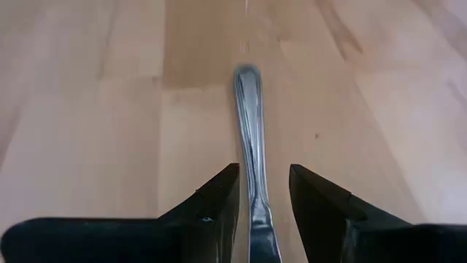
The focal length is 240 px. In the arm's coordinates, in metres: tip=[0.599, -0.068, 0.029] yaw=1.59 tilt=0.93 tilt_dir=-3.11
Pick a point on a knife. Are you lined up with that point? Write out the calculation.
Knife: pixel (250, 125)
Spot straight below the gripper: (254, 191)
Gap right in the picture ≈ -0.001 m
Gap up in the picture ≈ 0.041 m
Picture right, in the arm's axes = (cos(yaw), sin(yaw)) = (cos(1.59), sin(1.59)) = (-0.019, 1.000)
Picture up, in the arm's axes = (-sin(yaw), cos(yaw)) = (-1.000, -0.019)
Move = gap right · picture right + gap up · picture up = -0.001 · (-0.019, 1.000) + 0.041 · (-1.000, -0.019) = (-0.041, -0.002) m
New position = tip + move = (0.599, -0.068) + (-0.041, -0.002) = (0.558, -0.070) m
Length of the move = √((-0.041)² + (-0.002)²) = 0.041 m
Lined up (within 0.02 m)? 0.041 ≥ 0.02, so no
